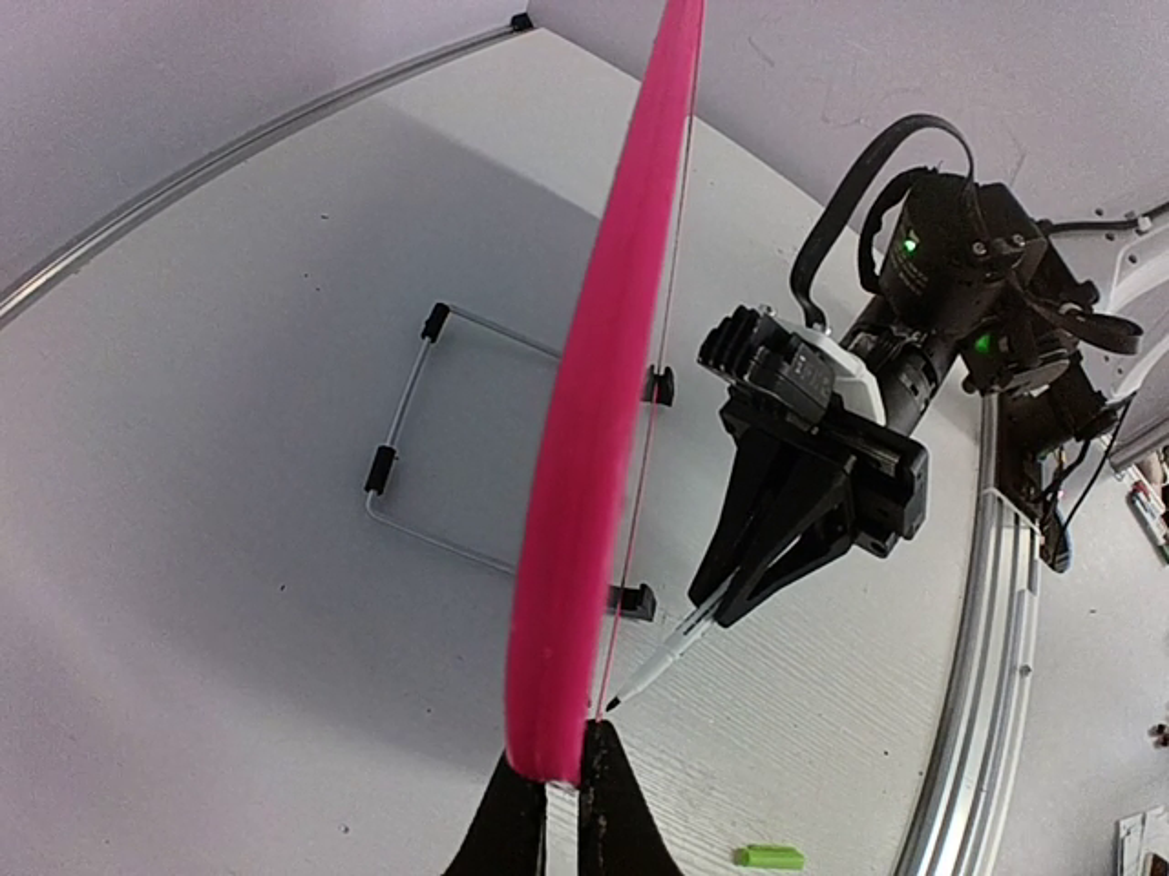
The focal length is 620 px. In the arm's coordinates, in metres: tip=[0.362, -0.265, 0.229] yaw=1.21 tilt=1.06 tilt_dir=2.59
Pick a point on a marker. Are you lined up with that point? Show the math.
Marker: at (700, 619)
Spot straight below the gripper: (426, 767)
Offset right in the picture: about 0.099 m
Offset up in the picture: about 0.062 m
Picture right, in the arm's axes = (cos(yaw), sin(yaw)) = (cos(1.21), sin(1.21)) = (0.353, 0.936)
Picture up, in the arm's axes = (-sin(yaw), cos(yaw)) = (-0.936, 0.353)
Move = offset right * picture right + offset up * picture up = 0.099 * (0.353, 0.936) + 0.062 * (-0.936, 0.353) = (-0.023, 0.115) m
Target = tip + move = (0.362, -0.265) + (-0.023, 0.115) = (0.339, -0.150) m
Length of the move = sqrt((-0.023)^2 + 0.115^2) = 0.117 m
Lined up (within 0.02 m)? 0.117 >= 0.02, so no
